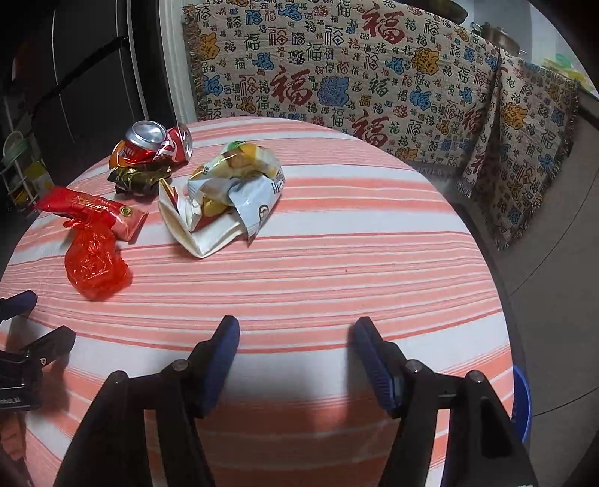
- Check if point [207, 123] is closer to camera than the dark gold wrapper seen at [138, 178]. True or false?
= false
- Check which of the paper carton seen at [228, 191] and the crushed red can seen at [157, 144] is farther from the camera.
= crushed red can
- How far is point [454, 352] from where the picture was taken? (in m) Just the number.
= 0.108
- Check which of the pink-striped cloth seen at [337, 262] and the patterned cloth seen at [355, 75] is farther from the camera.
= patterned cloth
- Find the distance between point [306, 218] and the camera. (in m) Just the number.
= 0.183
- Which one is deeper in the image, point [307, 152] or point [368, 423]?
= point [307, 152]
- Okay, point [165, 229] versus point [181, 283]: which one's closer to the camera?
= point [181, 283]
